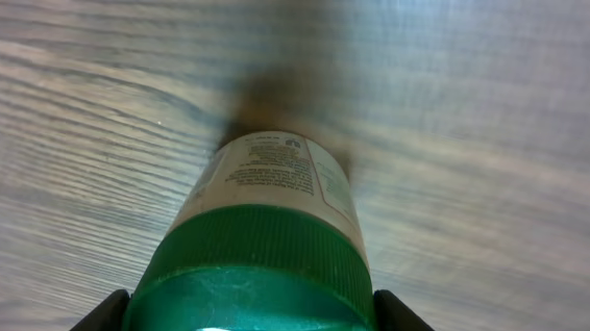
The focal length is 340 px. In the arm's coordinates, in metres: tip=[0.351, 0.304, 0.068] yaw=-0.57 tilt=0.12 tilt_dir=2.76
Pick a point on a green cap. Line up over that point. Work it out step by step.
Green cap: at (250, 305)
Spot straight below the gripper: (261, 309)
Error right in the picture ≈ -0.001 m
Error up in the picture ≈ 0.020 m
Picture right, in the arm's axes = (cos(yaw), sin(yaw)) = (cos(-0.57), sin(-0.57)) = (0.842, -0.540)
Picture up, in the arm's axes = (-sin(yaw), cos(yaw)) = (0.540, 0.842)
Move = error right × picture right + error up × picture up = -0.001 × (0.842, -0.540) + 0.020 × (0.540, 0.842) = (0.010, 0.017) m
New position = tip + move = (0.351, 0.304) + (0.010, 0.017) = (0.361, 0.321) m
Distance to move = √(0.010² + 0.017²) = 0.01972 m
Lined up to begin with (within 0.02 m)? 0.01972 < 0.02, so yes
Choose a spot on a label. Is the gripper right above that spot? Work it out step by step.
Label: at (273, 170)
Spot straight below the gripper: (261, 309)
Error right in the picture ≈ 0.001 m
Error up in the picture ≈ 0.032 m
Picture right, in the arm's axes = (cos(yaw), sin(yaw)) = (cos(-0.57), sin(-0.57)) = (0.842, -0.540)
Picture up, in the arm's axes = (-sin(yaw), cos(yaw)) = (0.540, 0.842)
Move = error right × picture right + error up × picture up = 0.001 × (0.842, -0.540) + 0.032 × (0.540, 0.842) = (0.018, 0.026) m
New position = tip + move = (0.351, 0.304) + (0.018, 0.026) = (0.369, 0.330) m
Distance to move = √(0.018² + 0.026²) = 0.032 m
Lined up (within 0.02 m)? 0.032 ≥ 0.02, so no
